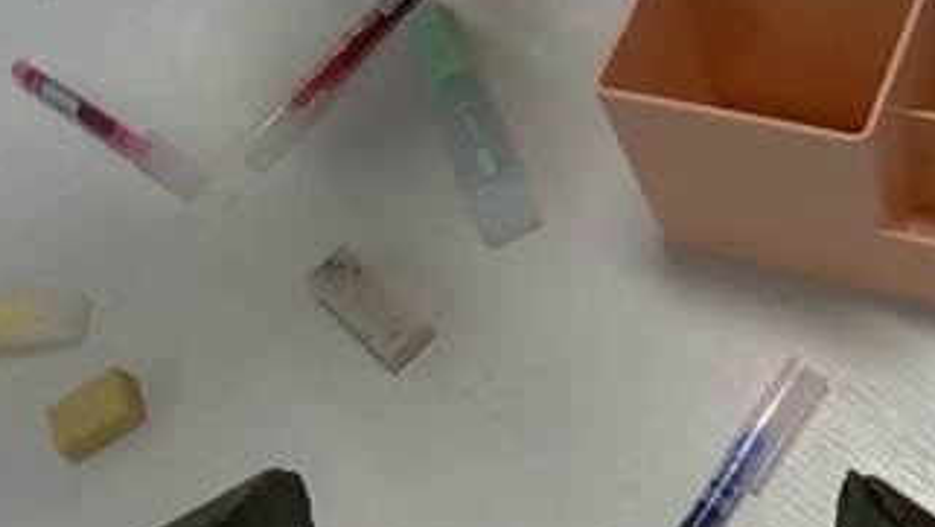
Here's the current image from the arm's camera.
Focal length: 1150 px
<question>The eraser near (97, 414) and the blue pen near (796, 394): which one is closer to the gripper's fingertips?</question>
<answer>blue pen</answer>
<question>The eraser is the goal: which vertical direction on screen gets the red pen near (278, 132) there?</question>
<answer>down</answer>
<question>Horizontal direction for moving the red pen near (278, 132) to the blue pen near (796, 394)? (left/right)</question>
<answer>right</answer>
